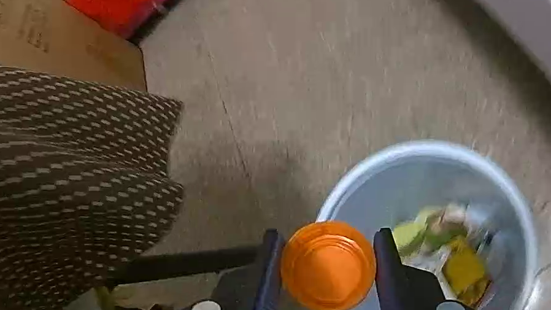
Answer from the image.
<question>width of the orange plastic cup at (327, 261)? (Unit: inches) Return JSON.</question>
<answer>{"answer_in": 1.1}</answer>
